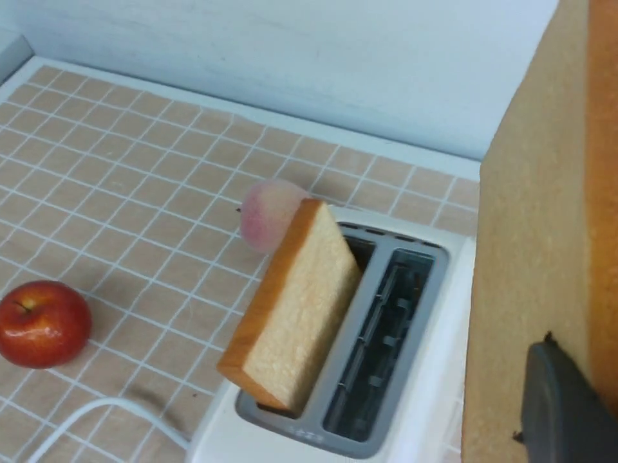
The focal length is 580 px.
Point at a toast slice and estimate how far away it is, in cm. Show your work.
Pixel: (273, 359)
Edges: (254, 398), (340, 230)
Span in the image = sqrt((340 - 254)^2 + (398 - 230)^2) = 189 px
True span ≈ 10.8 cm
Depth = focal length * true span / span in the image = 580 * 10.8 / 189 = 33.1 cm
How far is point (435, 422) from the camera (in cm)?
32.0
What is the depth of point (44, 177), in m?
0.730
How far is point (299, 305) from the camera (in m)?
0.325
